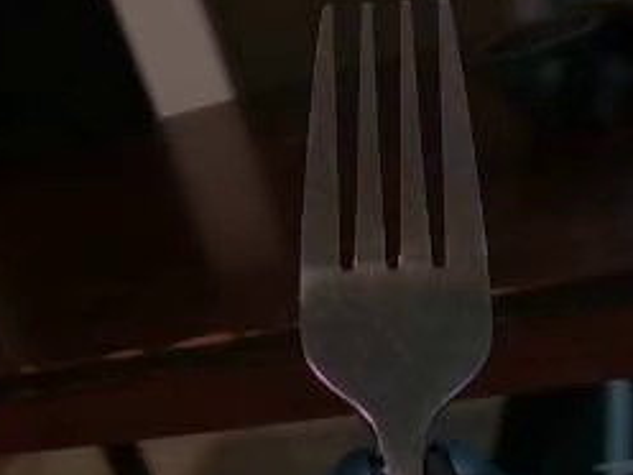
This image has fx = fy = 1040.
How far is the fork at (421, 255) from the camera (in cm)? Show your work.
Real size ~ 2.2 cm
Endpoints: (301, 262), (487, 252)
Size in pixels = sqrt((487 - 301)**2 + (262 - 252)**2) = 186 px
Distance from the camera = focal length * real size / size in pixels = 1040 * 2.2 / 186 = 12.3 cm
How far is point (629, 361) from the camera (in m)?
0.54
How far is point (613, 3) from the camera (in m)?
0.74
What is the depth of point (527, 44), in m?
0.74
